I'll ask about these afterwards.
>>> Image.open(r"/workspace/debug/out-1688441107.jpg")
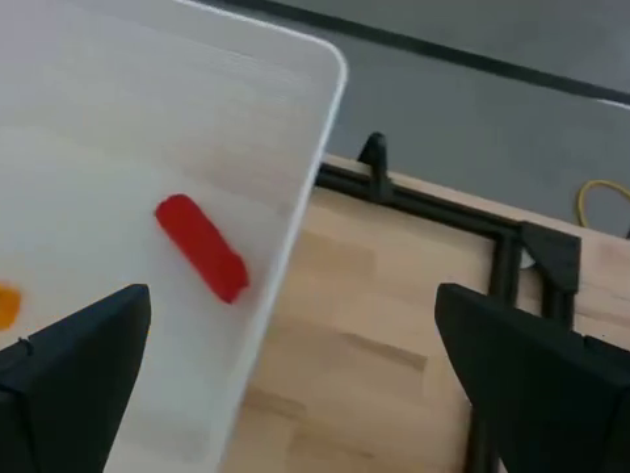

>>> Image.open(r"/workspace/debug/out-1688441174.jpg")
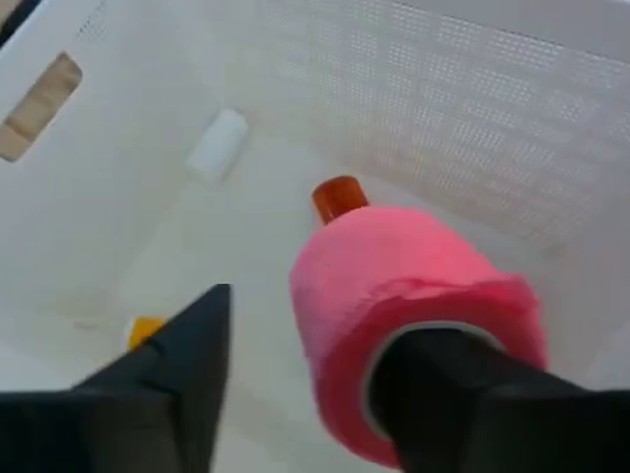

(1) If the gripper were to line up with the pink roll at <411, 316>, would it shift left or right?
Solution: Right
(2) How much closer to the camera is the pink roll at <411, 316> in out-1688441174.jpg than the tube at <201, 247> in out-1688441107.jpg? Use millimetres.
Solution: 311 mm
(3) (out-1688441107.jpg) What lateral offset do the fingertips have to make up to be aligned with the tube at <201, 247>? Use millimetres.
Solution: Left by 71 mm
